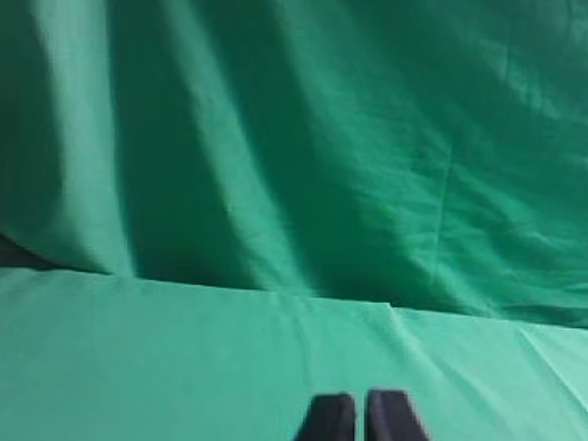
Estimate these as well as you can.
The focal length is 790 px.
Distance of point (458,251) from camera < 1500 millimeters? Yes
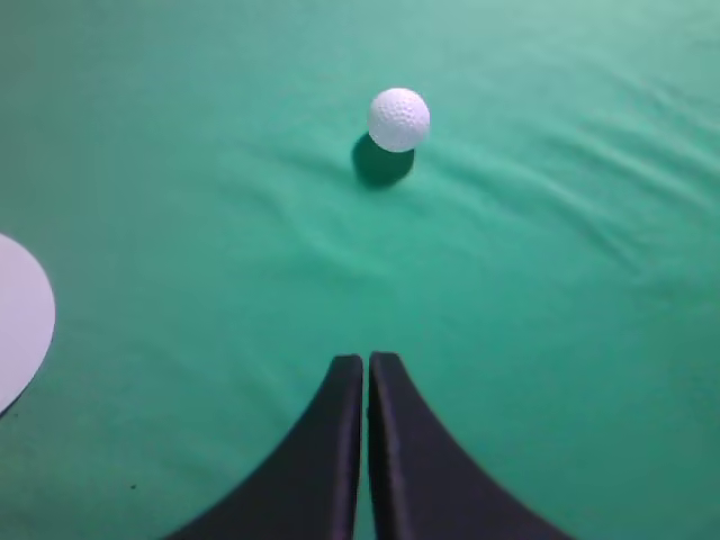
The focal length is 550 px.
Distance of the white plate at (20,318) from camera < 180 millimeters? No
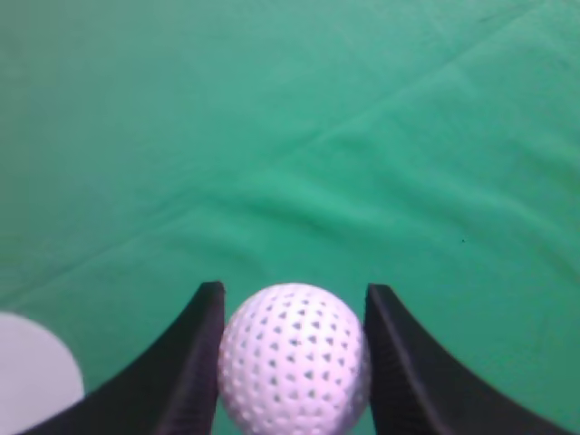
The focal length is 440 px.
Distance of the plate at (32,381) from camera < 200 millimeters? No
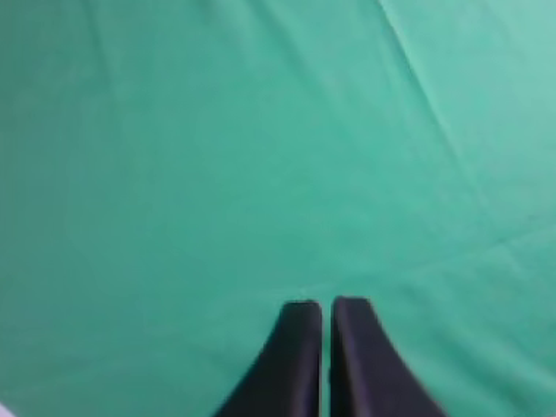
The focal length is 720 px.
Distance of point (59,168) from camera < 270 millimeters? No
